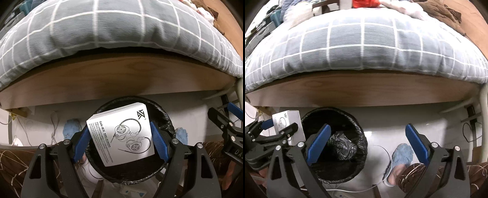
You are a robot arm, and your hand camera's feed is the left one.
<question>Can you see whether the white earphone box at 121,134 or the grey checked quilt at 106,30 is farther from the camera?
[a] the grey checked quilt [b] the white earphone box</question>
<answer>b</answer>
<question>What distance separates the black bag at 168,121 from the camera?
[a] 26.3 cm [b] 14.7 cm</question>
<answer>a</answer>
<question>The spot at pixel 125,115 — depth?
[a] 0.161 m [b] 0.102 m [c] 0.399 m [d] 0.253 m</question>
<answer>b</answer>
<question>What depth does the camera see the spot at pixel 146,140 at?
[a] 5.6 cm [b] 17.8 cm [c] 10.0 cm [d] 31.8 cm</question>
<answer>c</answer>
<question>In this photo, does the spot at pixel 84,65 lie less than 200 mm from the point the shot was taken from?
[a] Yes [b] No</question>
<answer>a</answer>
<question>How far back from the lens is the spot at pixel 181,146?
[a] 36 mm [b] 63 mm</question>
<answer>b</answer>
